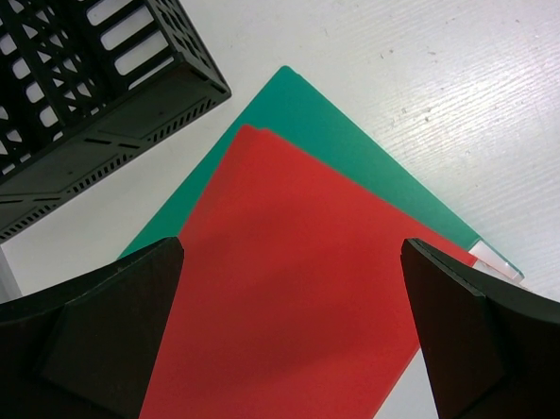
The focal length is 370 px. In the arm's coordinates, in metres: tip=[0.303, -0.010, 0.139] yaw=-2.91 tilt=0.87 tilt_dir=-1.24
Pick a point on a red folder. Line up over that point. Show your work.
Red folder: at (290, 332)
Going straight down, the gripper lands at: (318, 223)
Gap right in the image ≈ -0.022 m
Gap up in the image ≈ -0.083 m
Image right, in the arm's axes = (cos(yaw), sin(yaw)) = (cos(-2.91), sin(-2.91)) = (-0.973, -0.230)
Image up, in the arm's axes = (-sin(yaw), cos(yaw)) = (0.230, -0.973)
Move = gap right · image right + gap up · image up = -0.022 · (-0.973, -0.230) + (-0.083) · (0.230, -0.973) = (0.002, 0.086) m
Target = tip + move = (0.303, -0.010) + (0.002, 0.086) = (0.305, 0.076) m
Length of the move = √(0.002² + 0.086²) = 0.086 m
Lined up already (within 0.02 m)? 0.086 ≥ 0.02, so no
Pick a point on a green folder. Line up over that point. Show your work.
Green folder: at (288, 107)
Going straight down, the gripper lands at: (318, 223)
Gap right in the image ≈ -0.024 m
Gap up in the image ≈ 0.091 m
Image right, in the arm's axes = (cos(yaw), sin(yaw)) = (cos(-2.91), sin(-2.91)) = (-0.973, -0.230)
Image up, in the arm's axes = (-sin(yaw), cos(yaw)) = (0.230, -0.973)
Move = gap right · image right + gap up · image up = -0.024 · (-0.973, -0.230) + 0.091 · (0.230, -0.973) = (0.044, -0.083) m
Target = tip + move = (0.303, -0.010) + (0.044, -0.083) = (0.347, -0.093) m
Length of the move = √(0.044² + (-0.083)²) = 0.094 m
Lined up already (within 0.02 m)? 0.094 ≥ 0.02, so no
